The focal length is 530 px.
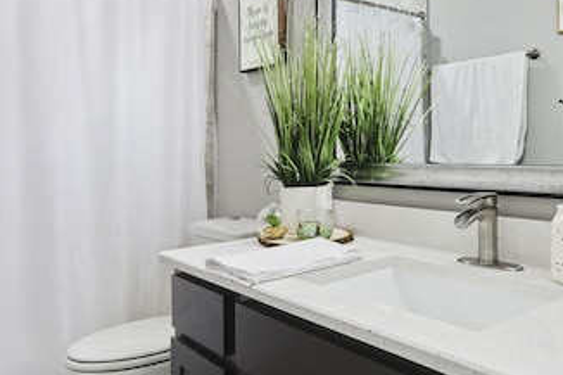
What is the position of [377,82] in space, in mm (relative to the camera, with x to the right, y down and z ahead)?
(287, -316, 1534)

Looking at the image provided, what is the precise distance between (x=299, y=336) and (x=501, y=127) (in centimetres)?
69

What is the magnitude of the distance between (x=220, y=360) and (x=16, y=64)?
1348 mm

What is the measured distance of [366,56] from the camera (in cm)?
156

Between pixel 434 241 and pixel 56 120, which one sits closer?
pixel 434 241

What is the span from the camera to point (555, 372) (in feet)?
2.13

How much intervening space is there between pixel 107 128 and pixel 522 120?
1542mm

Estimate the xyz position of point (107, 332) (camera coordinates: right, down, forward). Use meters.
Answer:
(-0.60, 0.50, 1.93)

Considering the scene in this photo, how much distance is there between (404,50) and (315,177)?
0.45 metres

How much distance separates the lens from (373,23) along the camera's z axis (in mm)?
1551

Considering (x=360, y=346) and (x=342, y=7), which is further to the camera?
(x=342, y=7)

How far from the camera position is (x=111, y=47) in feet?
6.85

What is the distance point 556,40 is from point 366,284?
27.3 inches

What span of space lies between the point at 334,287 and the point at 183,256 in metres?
0.42

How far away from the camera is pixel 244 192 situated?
2254mm

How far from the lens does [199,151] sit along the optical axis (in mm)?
2293

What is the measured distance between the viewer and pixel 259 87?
2111 millimetres

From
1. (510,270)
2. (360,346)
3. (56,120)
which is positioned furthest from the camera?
(56,120)

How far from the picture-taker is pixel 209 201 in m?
2.48

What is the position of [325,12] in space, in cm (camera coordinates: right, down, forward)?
(15, -58, 170)

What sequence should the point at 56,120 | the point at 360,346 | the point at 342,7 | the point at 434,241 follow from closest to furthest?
the point at 360,346
the point at 434,241
the point at 342,7
the point at 56,120

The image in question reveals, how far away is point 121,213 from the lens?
2.14 m
